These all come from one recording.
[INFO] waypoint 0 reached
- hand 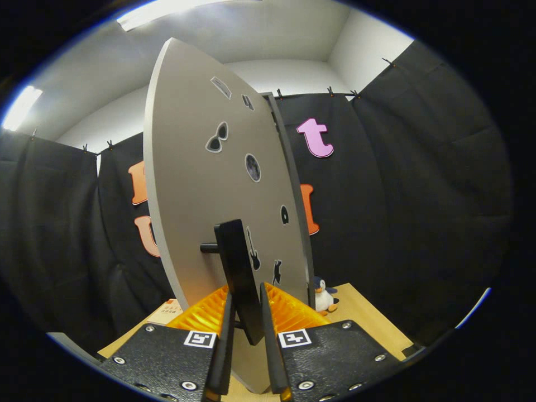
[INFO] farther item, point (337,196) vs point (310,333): point (337,196)
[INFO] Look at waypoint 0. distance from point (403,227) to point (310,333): 95.0 centimetres
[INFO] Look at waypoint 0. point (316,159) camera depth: 83.9 centimetres
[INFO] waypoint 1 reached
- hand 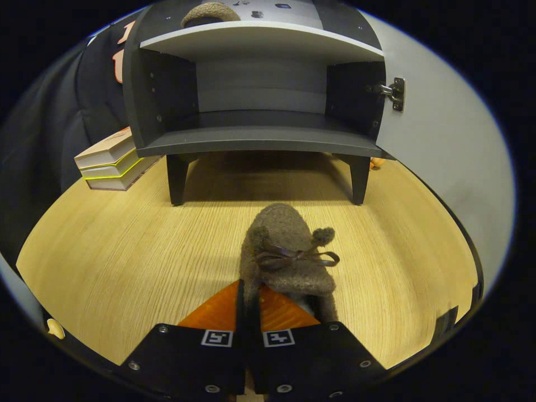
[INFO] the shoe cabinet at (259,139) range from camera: 21.4 centimetres
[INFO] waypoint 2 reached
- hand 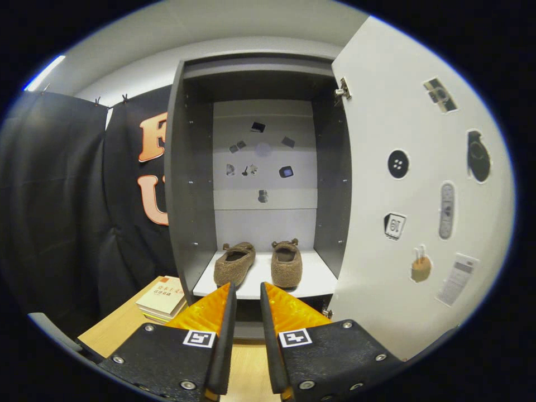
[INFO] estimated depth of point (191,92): 33.1 centimetres
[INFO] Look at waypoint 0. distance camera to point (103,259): 73.3 centimetres
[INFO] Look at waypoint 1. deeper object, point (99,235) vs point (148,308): point (99,235)
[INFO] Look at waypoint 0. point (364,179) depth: 82.1 centimetres
